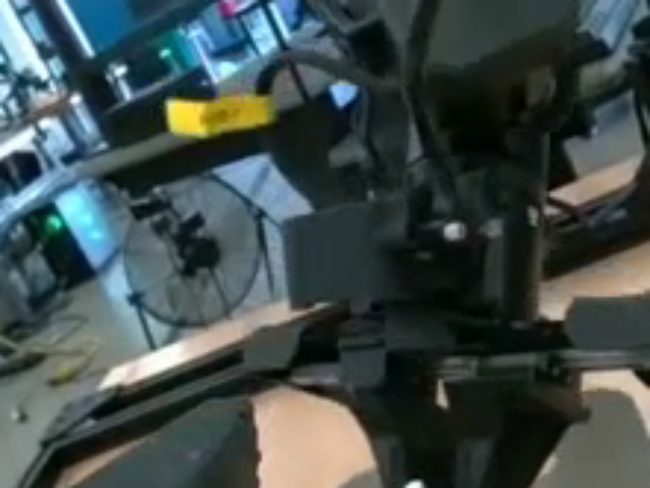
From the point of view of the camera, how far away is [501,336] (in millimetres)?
328

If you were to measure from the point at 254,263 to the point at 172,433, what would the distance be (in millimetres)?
3329

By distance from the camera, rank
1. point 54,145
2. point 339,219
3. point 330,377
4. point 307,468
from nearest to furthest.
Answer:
point 339,219
point 330,377
point 307,468
point 54,145

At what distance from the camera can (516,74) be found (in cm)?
30.0

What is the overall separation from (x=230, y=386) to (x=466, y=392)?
442 mm

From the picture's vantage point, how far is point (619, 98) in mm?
903

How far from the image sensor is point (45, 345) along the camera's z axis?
4.147 metres

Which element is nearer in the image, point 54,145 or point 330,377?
point 330,377

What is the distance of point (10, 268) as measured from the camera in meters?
4.618

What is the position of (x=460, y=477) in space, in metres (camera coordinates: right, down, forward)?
(0.047, 0.080, 0.324)

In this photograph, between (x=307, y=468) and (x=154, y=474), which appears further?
(x=307, y=468)

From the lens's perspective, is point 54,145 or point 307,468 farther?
point 54,145

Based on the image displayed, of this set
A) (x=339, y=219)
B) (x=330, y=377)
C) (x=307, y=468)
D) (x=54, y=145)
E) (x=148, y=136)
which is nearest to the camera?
(x=339, y=219)

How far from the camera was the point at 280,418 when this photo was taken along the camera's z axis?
0.679 metres

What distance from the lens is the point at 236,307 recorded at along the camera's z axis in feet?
10.745

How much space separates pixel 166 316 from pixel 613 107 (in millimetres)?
2585

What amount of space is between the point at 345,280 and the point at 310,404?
1.262ft

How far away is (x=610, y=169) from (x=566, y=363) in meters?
0.527

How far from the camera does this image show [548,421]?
33.2 cm

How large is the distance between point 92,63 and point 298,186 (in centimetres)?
31.2

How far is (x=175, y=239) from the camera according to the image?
3.404 meters

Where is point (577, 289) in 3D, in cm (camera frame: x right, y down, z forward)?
(17.5, 3.1, 64.5)

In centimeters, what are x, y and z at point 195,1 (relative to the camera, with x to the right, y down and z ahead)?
(-18.4, -35.0, 139.3)
